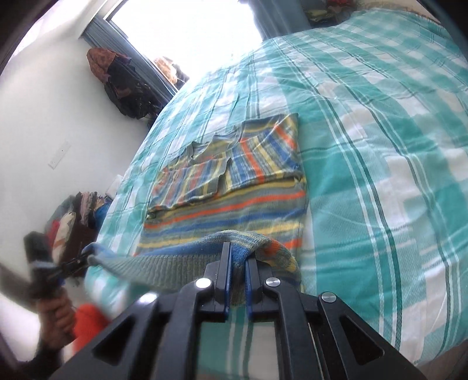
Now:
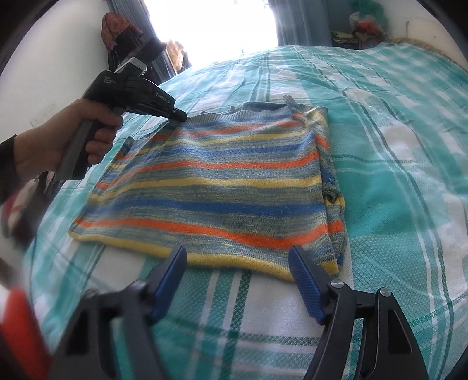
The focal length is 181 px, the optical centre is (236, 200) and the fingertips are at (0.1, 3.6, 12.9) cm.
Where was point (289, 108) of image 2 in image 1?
[272, 121]
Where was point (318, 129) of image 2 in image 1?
[290, 134]
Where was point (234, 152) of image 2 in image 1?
[241, 164]
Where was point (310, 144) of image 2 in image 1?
[284, 148]
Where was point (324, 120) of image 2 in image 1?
[294, 125]
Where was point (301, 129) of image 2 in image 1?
[280, 137]
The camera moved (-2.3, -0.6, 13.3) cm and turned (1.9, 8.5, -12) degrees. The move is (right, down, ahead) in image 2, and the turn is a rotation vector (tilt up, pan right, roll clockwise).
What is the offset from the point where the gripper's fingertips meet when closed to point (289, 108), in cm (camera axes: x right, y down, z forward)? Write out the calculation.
In image 1: (272, 121)
Lens distortion: large, but it has little effect on this depth
Corrected for the turn = (272, 121) rotated by (-1.9, -8.5, 12) degrees = (259, 136)
Shift in x = 259 − 289 = -30 px
Pixels from centre = 259 − 236 = 23 px
Depth = (focal length × move right − pixels from centre × move ahead) / shift = (181 × (-2.3) − 23 × 13.3) / (-30) = (-416.3 − 305.9) / (-30) = -722.2 / (-30) = 24.1 cm
Right of the camera ≈ 8.0 cm
Down from the camera ≈ -14.1 cm
Offset = (right, down, depth) − fingertips = (8.0, -14.1, 24.1) − (0.1, 3.6, 12.9) = (7.9, -17.7, 11.2) cm
Between the fingers? no
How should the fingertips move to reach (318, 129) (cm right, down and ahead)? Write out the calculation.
In image 1: (290, 134)
Lens distortion: too large to triangulate
Estimated depth ≈ 18.5 cm
Right of the camera ≈ 9.6 cm
Down from the camera ≈ -8.5 cm
Offset = (right, down, depth) − fingertips = (9.6, -8.5, 18.5) − (0.1, 3.6, 12.9) = (9.5, -12.1, 5.6) cm
Between the fingers? no
